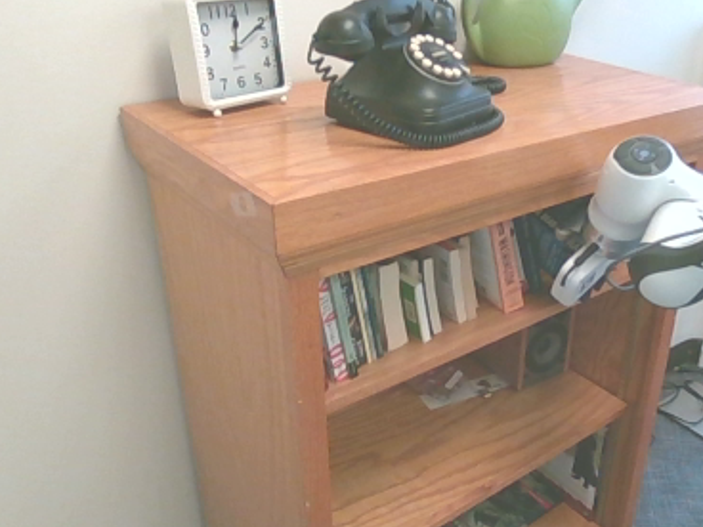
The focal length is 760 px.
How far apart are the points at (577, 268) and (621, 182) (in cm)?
15.8
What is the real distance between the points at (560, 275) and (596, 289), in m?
0.175
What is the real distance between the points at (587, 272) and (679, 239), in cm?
17.4
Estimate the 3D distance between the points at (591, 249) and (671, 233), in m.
0.151
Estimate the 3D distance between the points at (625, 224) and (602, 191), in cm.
5.4
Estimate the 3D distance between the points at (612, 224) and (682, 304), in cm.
14.6
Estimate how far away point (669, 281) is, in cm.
89.9
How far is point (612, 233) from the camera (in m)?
1.012
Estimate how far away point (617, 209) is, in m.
0.965
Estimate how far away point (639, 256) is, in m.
0.920
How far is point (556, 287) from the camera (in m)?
1.083
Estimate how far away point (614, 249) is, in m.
1.035
